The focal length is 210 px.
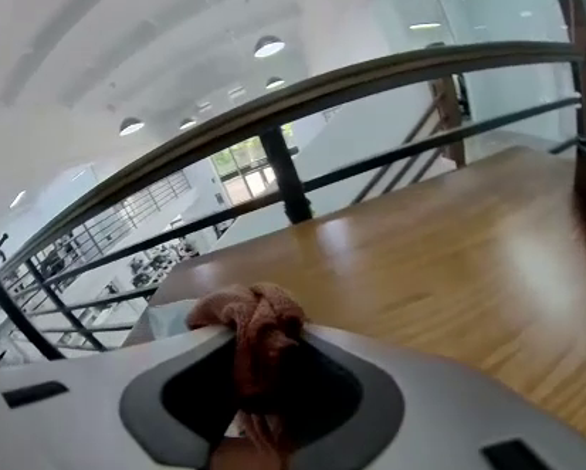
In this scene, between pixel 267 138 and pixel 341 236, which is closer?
pixel 341 236

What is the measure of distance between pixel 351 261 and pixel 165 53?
216.28 inches

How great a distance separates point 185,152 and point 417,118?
2202mm

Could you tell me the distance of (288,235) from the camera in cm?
46.2

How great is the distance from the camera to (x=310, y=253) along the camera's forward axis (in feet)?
1.239

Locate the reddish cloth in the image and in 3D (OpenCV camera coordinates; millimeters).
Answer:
(251, 321), at (-18, 39, 93)

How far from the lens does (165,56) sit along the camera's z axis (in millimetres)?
3247

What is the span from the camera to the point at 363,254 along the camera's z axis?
0.325m

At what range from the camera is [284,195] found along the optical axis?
1.731ft

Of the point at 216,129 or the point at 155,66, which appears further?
the point at 155,66

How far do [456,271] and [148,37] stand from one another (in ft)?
17.070

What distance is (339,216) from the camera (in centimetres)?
45.8

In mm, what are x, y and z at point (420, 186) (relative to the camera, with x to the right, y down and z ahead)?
(283, -103, 442)

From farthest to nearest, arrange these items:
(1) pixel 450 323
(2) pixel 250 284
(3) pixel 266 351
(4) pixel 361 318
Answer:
1. (2) pixel 250 284
2. (4) pixel 361 318
3. (1) pixel 450 323
4. (3) pixel 266 351

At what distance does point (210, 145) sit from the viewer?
1.470 feet

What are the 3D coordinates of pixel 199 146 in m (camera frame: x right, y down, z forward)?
(-0.214, -0.205, 0.445)

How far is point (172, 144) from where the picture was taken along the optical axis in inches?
17.13
